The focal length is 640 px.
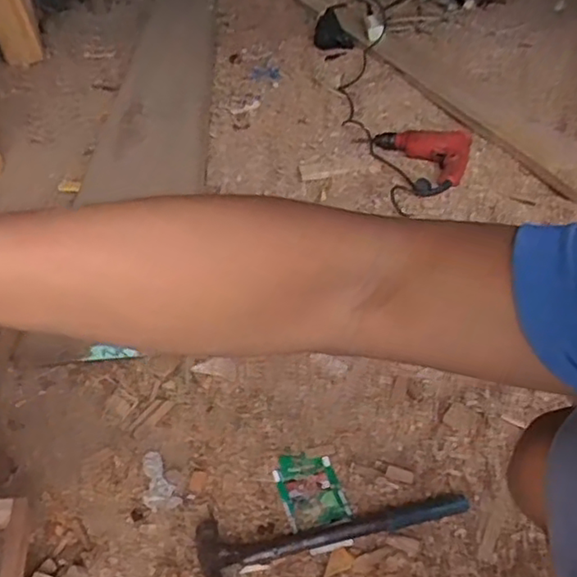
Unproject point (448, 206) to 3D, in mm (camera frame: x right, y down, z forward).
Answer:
(352, -181, 1415)

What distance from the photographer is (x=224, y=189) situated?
5.020ft

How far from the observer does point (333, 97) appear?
202.9 cm

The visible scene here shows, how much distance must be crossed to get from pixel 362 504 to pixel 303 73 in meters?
1.685

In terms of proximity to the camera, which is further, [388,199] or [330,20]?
[330,20]

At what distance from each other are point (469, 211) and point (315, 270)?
3.867ft

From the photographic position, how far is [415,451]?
0.889 m

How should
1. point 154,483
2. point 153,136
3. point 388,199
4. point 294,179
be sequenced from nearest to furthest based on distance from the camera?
point 154,483 < point 388,199 < point 294,179 < point 153,136

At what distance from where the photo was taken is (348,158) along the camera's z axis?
63.76 inches

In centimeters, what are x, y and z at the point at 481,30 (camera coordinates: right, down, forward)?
(66.1, -88.2, 222.4)

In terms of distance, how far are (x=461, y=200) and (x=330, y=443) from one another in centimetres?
72.4

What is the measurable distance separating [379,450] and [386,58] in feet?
5.398

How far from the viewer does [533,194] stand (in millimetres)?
1388

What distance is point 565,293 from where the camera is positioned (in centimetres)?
24.6

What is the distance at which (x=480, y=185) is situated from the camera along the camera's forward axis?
145.0 centimetres

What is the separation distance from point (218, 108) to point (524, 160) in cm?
89.3

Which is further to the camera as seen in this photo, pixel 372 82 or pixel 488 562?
pixel 372 82

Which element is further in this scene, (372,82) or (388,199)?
(372,82)

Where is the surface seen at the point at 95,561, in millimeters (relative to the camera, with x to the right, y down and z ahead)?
(-237, 336, 782)

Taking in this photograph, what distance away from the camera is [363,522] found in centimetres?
79.6

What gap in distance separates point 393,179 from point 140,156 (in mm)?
698

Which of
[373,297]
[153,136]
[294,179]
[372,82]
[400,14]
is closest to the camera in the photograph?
[373,297]

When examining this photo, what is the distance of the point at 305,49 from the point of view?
2414mm
